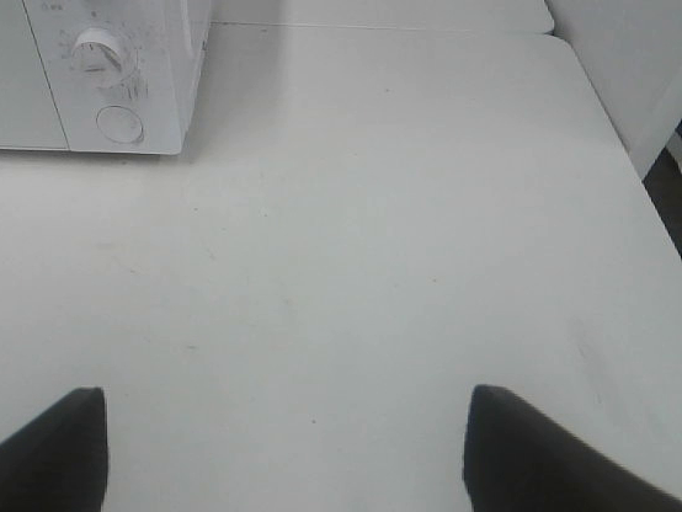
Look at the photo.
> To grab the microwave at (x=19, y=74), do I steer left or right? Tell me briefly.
Left, that's it.
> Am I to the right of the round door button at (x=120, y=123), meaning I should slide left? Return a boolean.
True
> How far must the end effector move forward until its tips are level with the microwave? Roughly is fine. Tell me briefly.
385 mm forward.
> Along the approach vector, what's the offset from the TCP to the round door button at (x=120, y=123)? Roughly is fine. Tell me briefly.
Estimated 403 mm.
